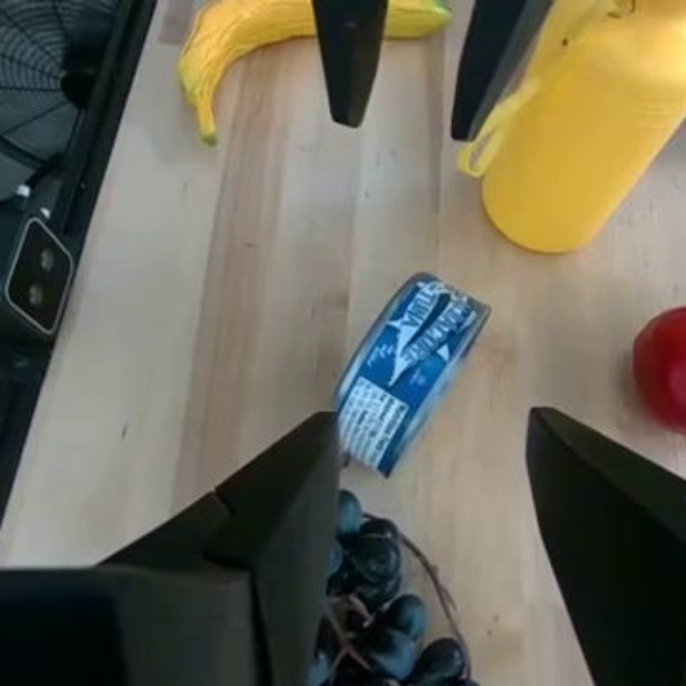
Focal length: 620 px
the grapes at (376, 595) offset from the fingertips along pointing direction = 9.8 cm
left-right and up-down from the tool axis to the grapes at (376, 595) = Left by 1.6 cm, down by 12.5 cm
